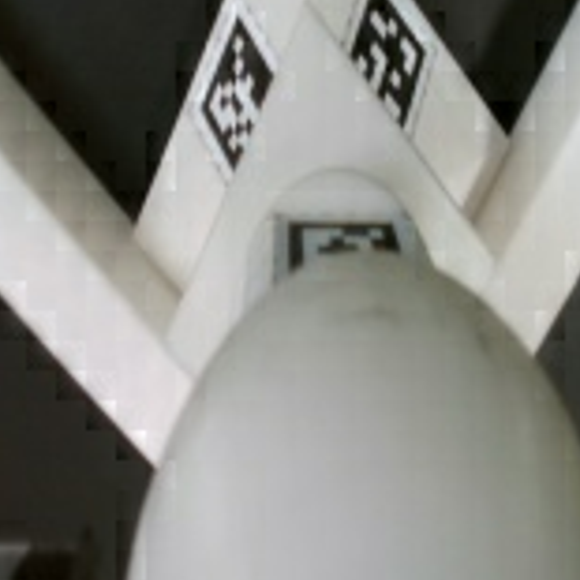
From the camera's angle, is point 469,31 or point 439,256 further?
point 469,31

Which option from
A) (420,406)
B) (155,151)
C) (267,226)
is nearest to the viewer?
(420,406)

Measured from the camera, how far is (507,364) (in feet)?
0.200

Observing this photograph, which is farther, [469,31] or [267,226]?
[469,31]

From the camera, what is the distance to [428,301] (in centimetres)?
6.2

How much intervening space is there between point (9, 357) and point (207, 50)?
93 millimetres

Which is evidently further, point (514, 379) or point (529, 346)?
point (529, 346)

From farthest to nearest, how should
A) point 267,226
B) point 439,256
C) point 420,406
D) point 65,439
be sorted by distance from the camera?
1. point 65,439
2. point 439,256
3. point 267,226
4. point 420,406

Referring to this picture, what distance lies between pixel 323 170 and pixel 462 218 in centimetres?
3.5

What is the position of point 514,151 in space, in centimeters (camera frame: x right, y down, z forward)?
(7.0, -2.4, 18.1)

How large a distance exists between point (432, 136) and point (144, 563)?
0.425 feet

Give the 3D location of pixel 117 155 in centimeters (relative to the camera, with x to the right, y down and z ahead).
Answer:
(-5.5, -2.4, 19.2)

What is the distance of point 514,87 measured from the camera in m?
0.187

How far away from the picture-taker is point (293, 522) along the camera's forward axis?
5.2cm

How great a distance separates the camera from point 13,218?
168mm

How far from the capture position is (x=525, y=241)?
0.541 ft

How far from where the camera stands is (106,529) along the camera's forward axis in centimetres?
22.1

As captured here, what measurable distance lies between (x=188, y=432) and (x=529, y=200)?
0.426ft

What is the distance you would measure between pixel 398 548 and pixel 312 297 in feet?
0.065

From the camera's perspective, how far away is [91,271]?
0.171 m

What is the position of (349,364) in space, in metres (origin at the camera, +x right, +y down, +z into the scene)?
(0.006, 0.004, 0.057)

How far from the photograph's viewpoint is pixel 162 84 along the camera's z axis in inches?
7.39

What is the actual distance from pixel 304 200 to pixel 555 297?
92 millimetres
